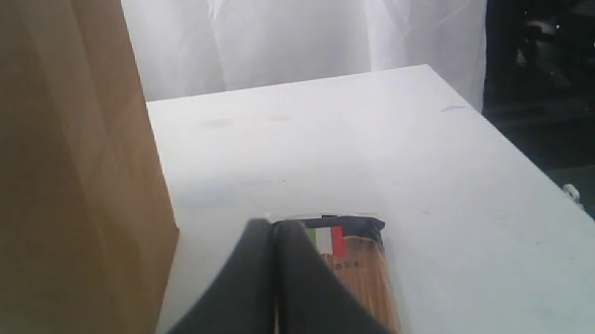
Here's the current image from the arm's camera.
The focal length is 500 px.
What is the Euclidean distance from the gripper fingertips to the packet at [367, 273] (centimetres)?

24.4cm away.

